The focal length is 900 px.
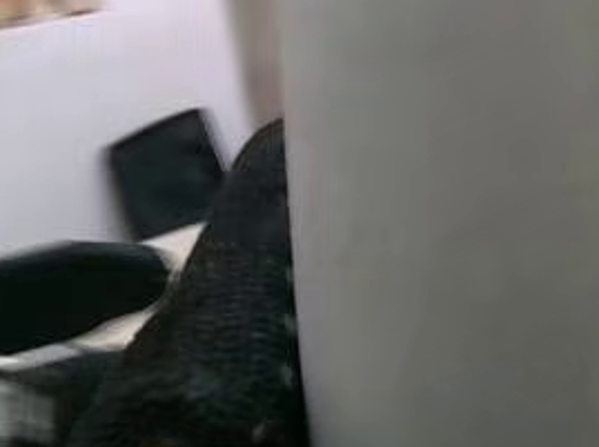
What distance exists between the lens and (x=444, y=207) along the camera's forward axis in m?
0.052

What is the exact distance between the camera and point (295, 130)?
2.36 inches

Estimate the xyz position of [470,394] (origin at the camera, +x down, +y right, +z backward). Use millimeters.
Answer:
(10, 10, -54)

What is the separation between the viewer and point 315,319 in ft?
0.198

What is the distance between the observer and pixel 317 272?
5.9 cm

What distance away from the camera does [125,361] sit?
6.4 cm

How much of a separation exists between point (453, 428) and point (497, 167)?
0.016 m

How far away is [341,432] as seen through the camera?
6.0 cm

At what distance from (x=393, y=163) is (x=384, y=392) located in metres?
0.014

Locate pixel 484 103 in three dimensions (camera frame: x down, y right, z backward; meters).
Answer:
(-0.007, 0.011, -0.050)

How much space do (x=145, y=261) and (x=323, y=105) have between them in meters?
0.205

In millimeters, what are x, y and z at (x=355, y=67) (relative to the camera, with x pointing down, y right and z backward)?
(-9, 3, -54)

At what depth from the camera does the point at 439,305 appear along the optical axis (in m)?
0.054

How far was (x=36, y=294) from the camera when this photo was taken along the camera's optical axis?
252 mm

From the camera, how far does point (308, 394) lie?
0.062m
